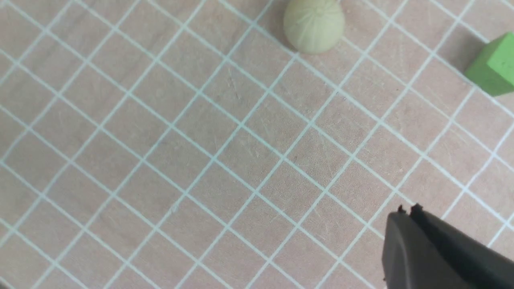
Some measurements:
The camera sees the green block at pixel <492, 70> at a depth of 0.298 m.
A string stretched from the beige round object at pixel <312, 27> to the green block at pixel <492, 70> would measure 0.151 m.
